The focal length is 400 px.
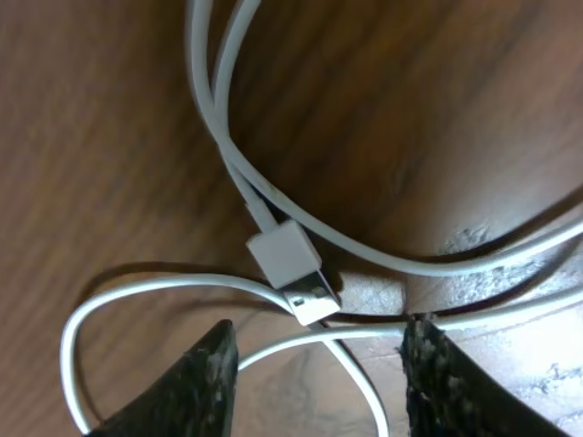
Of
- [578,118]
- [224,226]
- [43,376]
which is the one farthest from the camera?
[43,376]

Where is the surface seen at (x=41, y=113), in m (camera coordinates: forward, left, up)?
(0.104, 0.064, 0.027)

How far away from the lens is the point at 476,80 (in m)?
0.078

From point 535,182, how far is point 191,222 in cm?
8.3

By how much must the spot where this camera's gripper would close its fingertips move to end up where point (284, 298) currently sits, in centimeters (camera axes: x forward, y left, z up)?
(1.2, 0.7, 1.3)

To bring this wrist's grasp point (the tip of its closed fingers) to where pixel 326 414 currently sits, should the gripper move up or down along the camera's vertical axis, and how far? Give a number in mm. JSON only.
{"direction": "down", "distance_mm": 25}

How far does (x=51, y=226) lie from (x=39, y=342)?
0.046 meters

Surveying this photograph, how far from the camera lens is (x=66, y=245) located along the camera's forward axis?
118 millimetres

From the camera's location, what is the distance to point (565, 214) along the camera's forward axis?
8.3 cm

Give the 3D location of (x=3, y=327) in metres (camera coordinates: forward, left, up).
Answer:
(0.136, 0.096, -0.036)

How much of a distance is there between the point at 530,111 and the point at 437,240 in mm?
34

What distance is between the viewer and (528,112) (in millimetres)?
78

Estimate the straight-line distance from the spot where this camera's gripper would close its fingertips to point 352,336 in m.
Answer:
0.016

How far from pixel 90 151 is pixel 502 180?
101 mm

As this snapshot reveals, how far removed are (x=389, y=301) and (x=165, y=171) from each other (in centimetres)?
6.6

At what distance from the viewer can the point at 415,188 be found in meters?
0.089

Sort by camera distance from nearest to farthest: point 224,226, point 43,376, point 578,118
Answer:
1. point 578,118
2. point 224,226
3. point 43,376

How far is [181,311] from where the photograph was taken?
11.7 centimetres

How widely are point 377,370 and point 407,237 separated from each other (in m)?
0.041

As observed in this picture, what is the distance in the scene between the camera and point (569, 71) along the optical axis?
74 millimetres

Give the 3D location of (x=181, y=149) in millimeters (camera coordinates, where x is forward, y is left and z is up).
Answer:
(99, 27, 17)

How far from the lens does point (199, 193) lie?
0.102 meters

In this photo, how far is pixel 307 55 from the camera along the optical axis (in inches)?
3.32

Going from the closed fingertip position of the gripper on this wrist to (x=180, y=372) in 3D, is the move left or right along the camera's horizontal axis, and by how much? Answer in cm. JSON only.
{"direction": "left", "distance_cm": 2.5}

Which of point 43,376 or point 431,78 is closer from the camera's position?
point 431,78

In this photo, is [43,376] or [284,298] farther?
[43,376]
